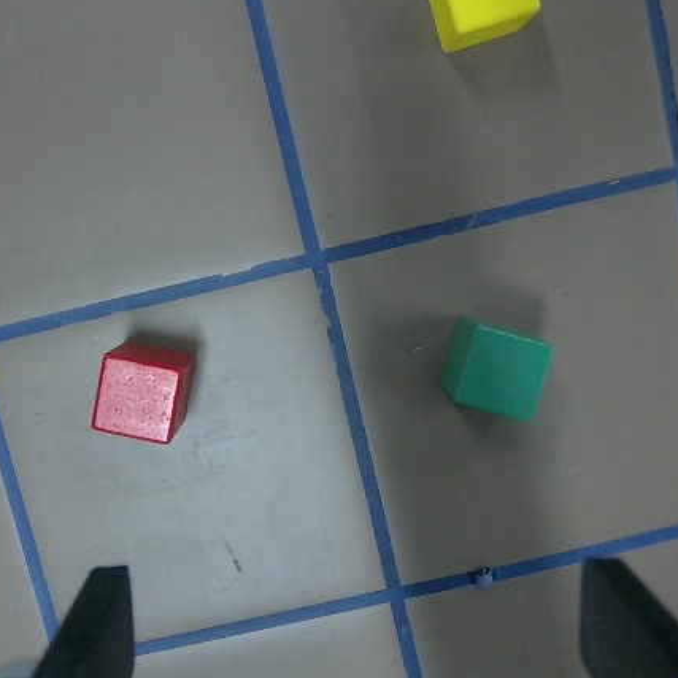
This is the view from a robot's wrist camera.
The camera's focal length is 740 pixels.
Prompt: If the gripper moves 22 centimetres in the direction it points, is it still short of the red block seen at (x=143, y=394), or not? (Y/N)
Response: Y

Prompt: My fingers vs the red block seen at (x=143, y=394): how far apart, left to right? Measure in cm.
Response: To be in line with the red block seen at (x=143, y=394), the fingertips should slide 10.5 centimetres left.

